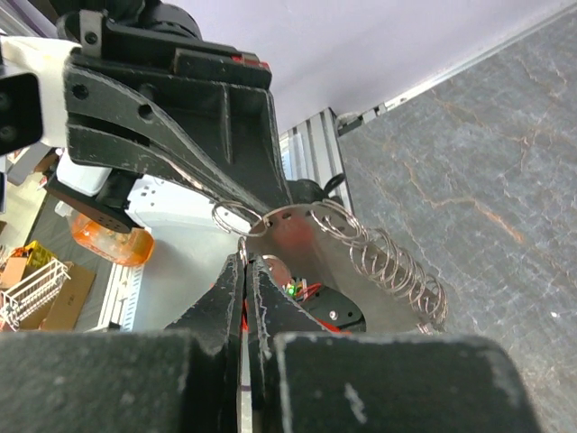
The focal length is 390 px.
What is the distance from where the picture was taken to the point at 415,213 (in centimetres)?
51.1

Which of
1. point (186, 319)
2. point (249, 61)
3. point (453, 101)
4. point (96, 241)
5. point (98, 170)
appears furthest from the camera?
point (96, 241)

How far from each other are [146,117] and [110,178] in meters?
0.360

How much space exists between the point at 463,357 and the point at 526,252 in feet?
1.451

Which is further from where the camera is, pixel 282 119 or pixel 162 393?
pixel 282 119

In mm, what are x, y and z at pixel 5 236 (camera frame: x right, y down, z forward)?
(-2995, 215, 3834)

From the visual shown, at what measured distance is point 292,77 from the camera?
66.8 centimetres

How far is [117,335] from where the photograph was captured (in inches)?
1.28

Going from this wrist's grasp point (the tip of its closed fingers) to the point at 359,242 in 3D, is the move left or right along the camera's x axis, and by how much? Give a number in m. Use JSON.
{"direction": "right", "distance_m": 0.046}

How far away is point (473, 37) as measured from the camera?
0.632 m

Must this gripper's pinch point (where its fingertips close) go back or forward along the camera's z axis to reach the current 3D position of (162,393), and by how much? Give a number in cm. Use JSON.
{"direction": "back", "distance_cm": 11.9}

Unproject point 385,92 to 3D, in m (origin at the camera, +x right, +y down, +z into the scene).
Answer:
(0.168, -0.218, 0.704)

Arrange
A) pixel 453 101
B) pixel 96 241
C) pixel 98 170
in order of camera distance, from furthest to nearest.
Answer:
pixel 96 241
pixel 453 101
pixel 98 170

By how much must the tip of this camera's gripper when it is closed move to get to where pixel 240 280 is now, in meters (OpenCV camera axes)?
(0.002, 0.002, -0.033)

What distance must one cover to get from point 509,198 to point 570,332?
151 millimetres

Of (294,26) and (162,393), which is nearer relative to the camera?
(162,393)

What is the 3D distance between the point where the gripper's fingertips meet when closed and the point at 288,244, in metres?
0.023

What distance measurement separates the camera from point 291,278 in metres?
0.171

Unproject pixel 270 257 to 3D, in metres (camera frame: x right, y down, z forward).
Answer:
(-0.008, 0.017, 0.165)

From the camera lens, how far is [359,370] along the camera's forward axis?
3.2 centimetres

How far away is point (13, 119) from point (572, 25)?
63.2 cm

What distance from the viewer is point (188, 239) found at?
2.486 ft

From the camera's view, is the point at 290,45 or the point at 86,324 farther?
the point at 86,324

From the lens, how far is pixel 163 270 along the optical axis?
0.752 meters

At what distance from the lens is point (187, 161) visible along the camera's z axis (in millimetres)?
172

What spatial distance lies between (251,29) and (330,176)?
26.0 cm
